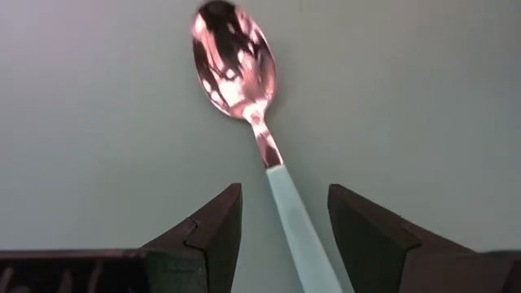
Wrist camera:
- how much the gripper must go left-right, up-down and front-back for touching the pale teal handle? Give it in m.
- right by 0.019 m, down by 0.046 m, forward by 0.004 m
